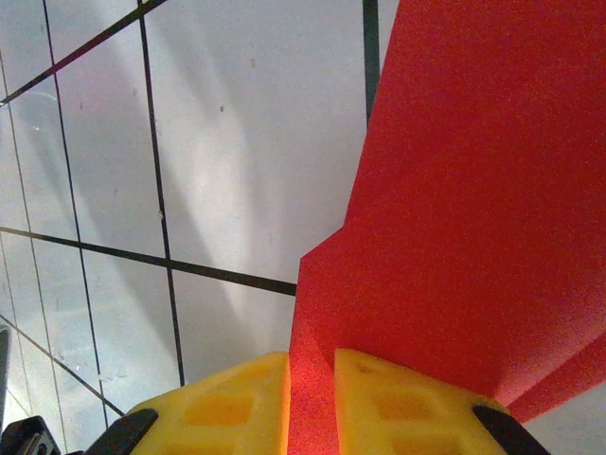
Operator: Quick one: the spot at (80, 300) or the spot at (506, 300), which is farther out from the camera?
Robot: The spot at (80, 300)
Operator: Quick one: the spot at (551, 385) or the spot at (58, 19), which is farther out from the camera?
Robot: The spot at (58, 19)
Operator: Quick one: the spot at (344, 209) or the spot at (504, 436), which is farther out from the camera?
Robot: The spot at (344, 209)
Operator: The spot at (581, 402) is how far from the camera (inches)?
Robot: 2.7 inches
